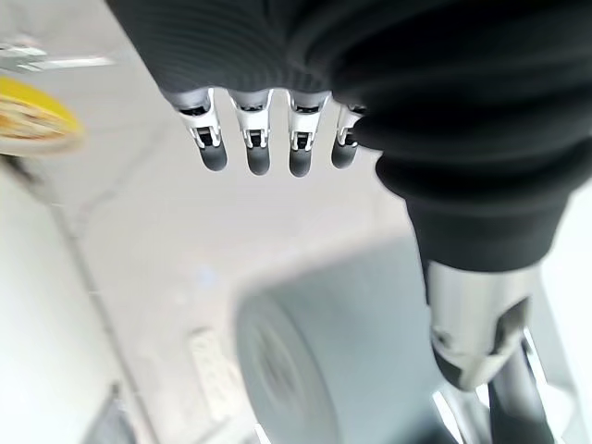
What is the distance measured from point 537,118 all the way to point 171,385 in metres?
0.817

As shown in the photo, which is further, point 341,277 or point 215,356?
point 215,356

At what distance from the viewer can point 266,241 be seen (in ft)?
2.789

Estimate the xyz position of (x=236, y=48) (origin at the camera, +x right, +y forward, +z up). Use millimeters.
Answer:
(-15, 67, 45)

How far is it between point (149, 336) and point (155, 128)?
1.733 feet

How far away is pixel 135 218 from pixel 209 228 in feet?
0.573

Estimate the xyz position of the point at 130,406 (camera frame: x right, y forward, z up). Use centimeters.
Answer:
(-34.9, 59.3, -34.7)

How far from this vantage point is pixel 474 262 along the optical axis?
7.2cm

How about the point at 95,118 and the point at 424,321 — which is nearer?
the point at 424,321

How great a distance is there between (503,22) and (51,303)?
19.57 inches

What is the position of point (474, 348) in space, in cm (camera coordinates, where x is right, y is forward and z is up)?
(6.0, 9.7, -3.7)

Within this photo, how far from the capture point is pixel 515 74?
0.141ft

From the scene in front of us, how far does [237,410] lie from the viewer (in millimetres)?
728

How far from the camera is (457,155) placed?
55mm

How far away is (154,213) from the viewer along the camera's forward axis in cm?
72.3

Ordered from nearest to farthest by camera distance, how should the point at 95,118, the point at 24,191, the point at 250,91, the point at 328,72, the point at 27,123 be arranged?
the point at 328,72, the point at 250,91, the point at 27,123, the point at 24,191, the point at 95,118

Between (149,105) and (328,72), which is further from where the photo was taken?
(149,105)

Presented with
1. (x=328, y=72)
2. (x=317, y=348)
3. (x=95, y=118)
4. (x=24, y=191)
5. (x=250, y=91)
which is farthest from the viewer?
(x=95, y=118)

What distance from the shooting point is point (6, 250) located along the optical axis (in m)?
0.298

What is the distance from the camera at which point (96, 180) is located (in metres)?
0.677

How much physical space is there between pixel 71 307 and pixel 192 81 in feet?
1.754

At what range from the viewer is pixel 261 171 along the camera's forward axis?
0.169 meters

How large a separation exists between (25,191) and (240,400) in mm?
635
